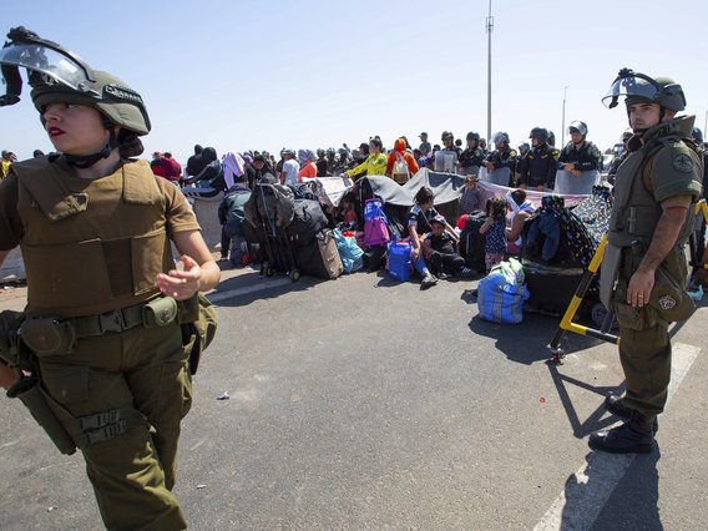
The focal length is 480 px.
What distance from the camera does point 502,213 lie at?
6.64m

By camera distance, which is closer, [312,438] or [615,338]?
[312,438]

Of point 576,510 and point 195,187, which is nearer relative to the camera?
point 576,510

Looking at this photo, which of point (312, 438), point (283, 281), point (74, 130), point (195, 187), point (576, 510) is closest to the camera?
point (74, 130)

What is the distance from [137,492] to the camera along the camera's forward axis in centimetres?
170

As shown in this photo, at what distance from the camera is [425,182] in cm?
967

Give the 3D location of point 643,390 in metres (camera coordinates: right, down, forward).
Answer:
(1.64, 0.71, 2.72)

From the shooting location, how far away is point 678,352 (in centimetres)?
405

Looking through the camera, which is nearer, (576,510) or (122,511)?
(122,511)

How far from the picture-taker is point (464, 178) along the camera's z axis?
953 centimetres

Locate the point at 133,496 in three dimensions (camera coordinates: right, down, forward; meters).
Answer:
(-0.77, 0.81, 1.70)

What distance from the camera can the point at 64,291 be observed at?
1.67 metres

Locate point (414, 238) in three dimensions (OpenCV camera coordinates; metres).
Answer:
(0.85, -0.38, 6.80)

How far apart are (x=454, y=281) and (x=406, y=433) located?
150 inches

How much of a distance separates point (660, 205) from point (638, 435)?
131 cm

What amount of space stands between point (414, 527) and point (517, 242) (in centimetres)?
525

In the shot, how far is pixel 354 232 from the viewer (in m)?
8.40

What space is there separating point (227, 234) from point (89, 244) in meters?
7.02

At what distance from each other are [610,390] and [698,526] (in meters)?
1.32

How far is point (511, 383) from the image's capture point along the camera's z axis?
364cm

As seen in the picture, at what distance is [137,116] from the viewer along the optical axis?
1.85 metres

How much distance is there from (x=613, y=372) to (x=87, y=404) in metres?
3.61

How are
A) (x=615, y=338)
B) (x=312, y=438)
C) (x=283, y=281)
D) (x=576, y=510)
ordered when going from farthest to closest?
(x=283, y=281) > (x=615, y=338) > (x=312, y=438) > (x=576, y=510)
